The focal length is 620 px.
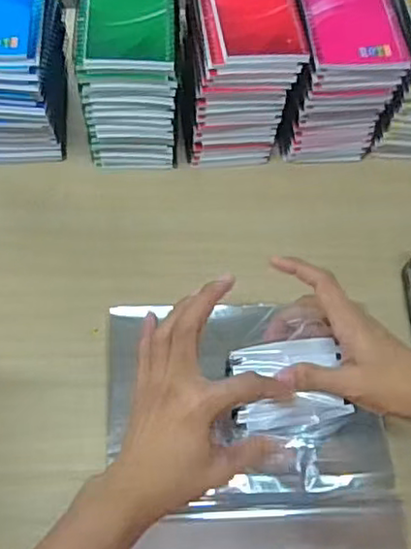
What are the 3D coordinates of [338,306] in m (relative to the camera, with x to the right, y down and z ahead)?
(0.097, 0.022, 0.464)

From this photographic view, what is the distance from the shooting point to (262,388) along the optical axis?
43.2 cm

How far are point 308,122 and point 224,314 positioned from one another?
0.245 m

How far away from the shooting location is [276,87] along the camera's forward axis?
1.985ft

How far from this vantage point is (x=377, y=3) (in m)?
0.609

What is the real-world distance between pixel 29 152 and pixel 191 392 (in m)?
0.399

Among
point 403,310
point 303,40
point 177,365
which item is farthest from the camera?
point 403,310

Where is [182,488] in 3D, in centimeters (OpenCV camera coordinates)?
(-1.5, 13.5, 41.3)

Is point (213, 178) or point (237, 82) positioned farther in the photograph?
point (213, 178)

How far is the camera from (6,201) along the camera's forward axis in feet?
2.287

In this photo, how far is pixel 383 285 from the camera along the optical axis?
683mm

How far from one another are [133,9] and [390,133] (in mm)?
315

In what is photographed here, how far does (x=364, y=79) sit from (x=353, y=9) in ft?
0.227

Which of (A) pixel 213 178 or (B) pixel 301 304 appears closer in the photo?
(B) pixel 301 304

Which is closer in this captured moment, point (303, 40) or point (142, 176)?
point (303, 40)

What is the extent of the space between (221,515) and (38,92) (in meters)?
0.425

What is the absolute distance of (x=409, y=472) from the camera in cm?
58.5

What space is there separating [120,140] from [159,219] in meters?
0.097

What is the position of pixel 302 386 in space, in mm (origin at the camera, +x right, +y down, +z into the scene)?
(71, 80, 469)

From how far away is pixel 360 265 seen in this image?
69.6cm

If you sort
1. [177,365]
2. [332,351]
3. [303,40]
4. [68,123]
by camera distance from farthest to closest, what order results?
[68,123], [303,40], [332,351], [177,365]

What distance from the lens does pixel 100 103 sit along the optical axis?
60.3cm

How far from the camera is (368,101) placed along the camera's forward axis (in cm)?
65.3
